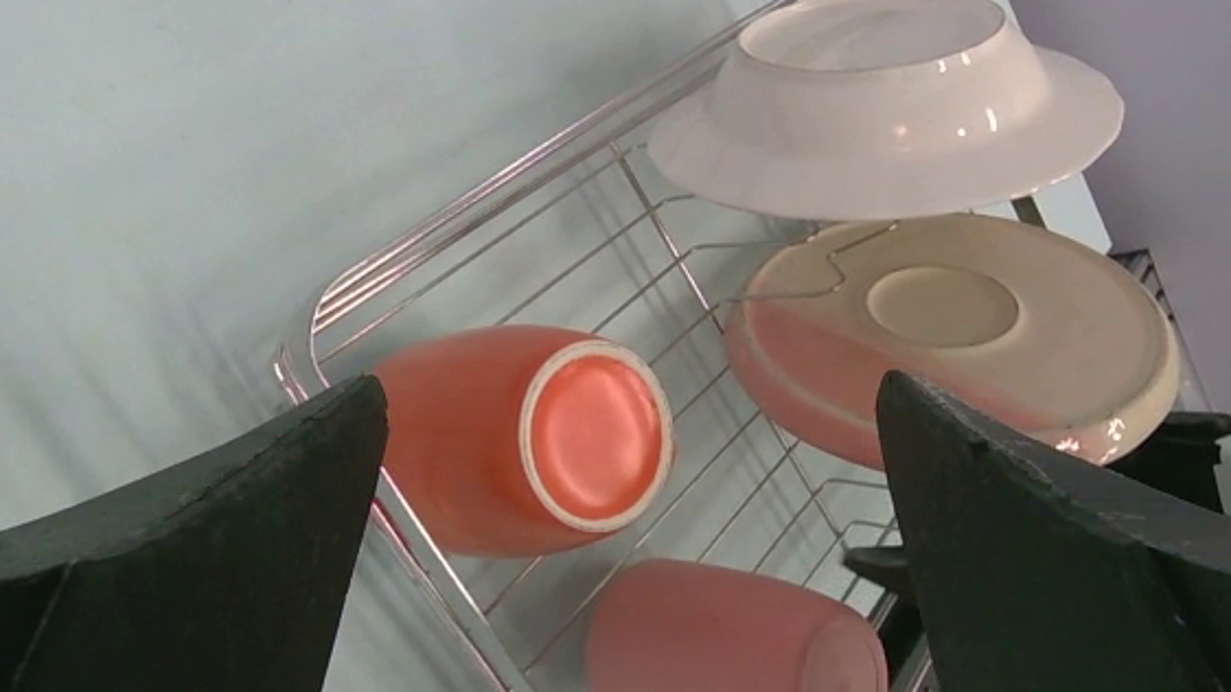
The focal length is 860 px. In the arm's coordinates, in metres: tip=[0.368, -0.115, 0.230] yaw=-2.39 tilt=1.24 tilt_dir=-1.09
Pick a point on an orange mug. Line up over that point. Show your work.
Orange mug: at (531, 443)
Spot straight below the gripper: (280, 469)
Gap right in the image ≈ 0.037 m
Gap up in the image ≈ 0.001 m
Image right, in the arm's axes = (cos(yaw), sin(yaw)) = (cos(-2.39), sin(-2.39)) = (-0.731, -0.683)
Image up, in the arm's axes = (-sin(yaw), cos(yaw)) = (0.683, -0.731)
Move = gap right · image right + gap up · image up = 0.037 · (-0.731, -0.683) + 0.001 · (0.683, -0.731) = (-0.026, -0.026) m
Goal = tip + move = (0.368, -0.115) + (-0.026, -0.026) = (0.342, -0.141) m
Length of the move = √((-0.026)² + (-0.026)²) = 0.037 m
Lined up before the move (within 0.02 m)? 0.037 ≥ 0.02, so no
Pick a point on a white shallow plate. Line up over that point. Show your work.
White shallow plate: at (1008, 312)
Spot straight below the gripper: (280, 469)
Gap right in the image ≈ 0.285 m
Gap up in the image ≈ 0.074 m
Image right, in the arm's axes = (cos(yaw), sin(yaw)) = (cos(-2.39), sin(-2.39)) = (-0.731, -0.683)
Image up, in the arm's axes = (-sin(yaw), cos(yaw)) = (0.683, -0.731)
Move = gap right · image right + gap up · image up = 0.285 · (-0.731, -0.683) + 0.074 · (0.683, -0.731) = (-0.158, -0.249) m
Goal = tip + move = (0.368, -0.115) + (-0.158, -0.249) = (0.210, -0.364) m
Length of the move = √((-0.158)² + (-0.249)²) = 0.295 m
Lined up before the move (within 0.02 m)? 0.295 ≥ 0.02, so no
